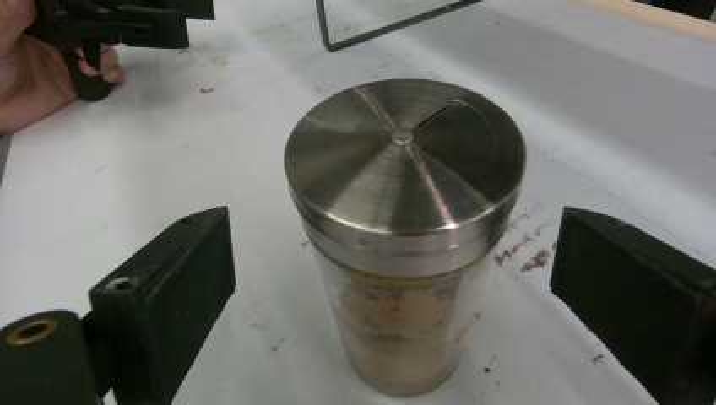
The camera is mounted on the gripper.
Question: What is the depth value of the brushed steel lid, in inches? A rough figure will do. Leave out the unit.
Answer: 3

